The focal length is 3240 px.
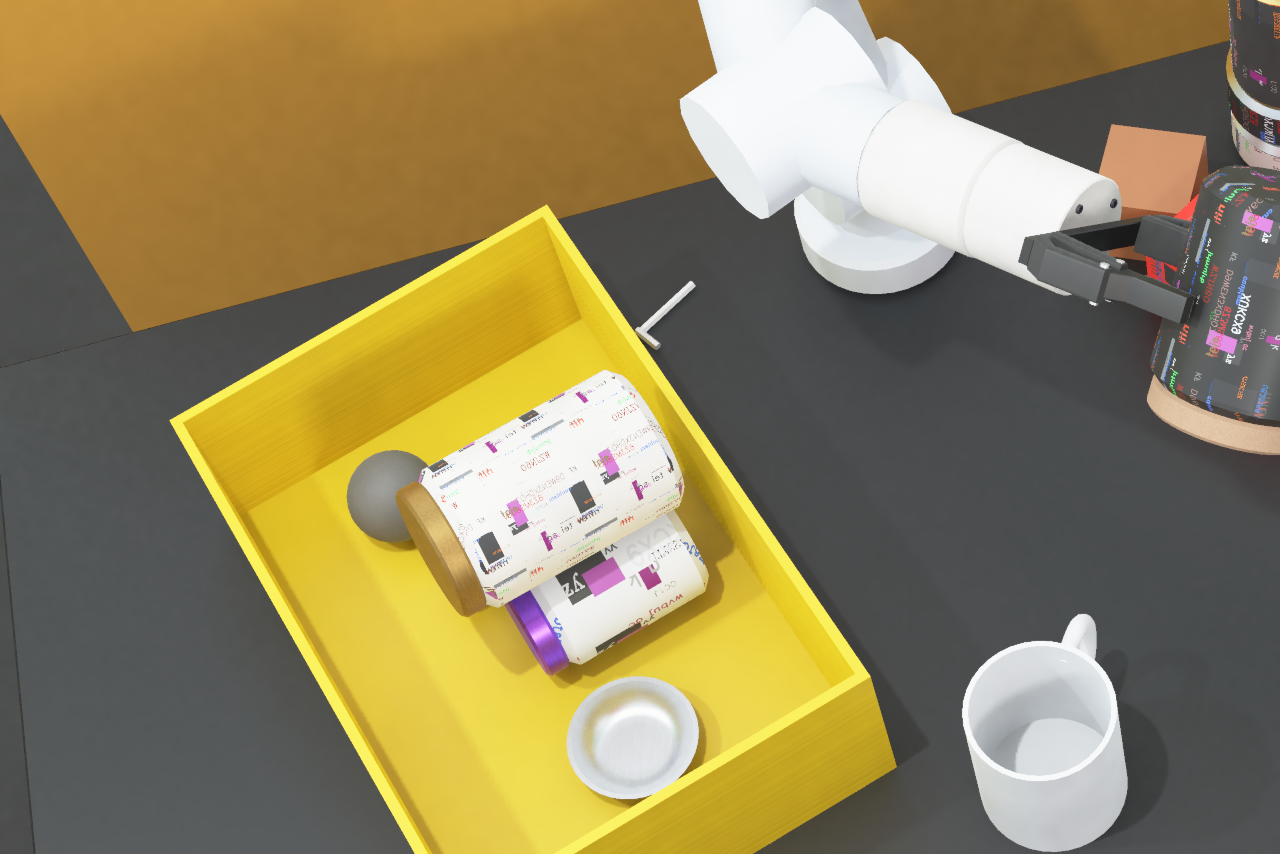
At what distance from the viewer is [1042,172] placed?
1626 mm

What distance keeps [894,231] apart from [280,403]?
0.39 m

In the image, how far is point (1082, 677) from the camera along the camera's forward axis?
1787 millimetres

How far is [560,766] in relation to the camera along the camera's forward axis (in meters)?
1.90

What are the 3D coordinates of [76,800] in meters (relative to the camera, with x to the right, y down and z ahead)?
(-0.338, 0.224, 1.948)

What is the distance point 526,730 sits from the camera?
6.270ft

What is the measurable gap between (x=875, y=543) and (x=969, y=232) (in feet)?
1.10

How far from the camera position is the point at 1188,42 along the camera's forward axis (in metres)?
2.58

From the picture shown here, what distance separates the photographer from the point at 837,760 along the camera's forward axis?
181.3cm

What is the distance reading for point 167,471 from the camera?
6.740 ft

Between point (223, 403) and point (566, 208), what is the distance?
72.4cm

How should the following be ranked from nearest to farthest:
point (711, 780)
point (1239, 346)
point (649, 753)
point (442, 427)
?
point (1239, 346), point (711, 780), point (649, 753), point (442, 427)

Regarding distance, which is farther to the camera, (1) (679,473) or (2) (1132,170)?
(2) (1132,170)

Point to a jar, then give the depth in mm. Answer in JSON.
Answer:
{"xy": [610, 594], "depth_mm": 1875}

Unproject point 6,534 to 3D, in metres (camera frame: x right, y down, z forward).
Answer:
(-0.401, 0.068, 2.053)

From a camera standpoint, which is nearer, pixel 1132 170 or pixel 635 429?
pixel 635 429

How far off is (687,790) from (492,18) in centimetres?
82.7

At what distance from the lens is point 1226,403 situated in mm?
1552
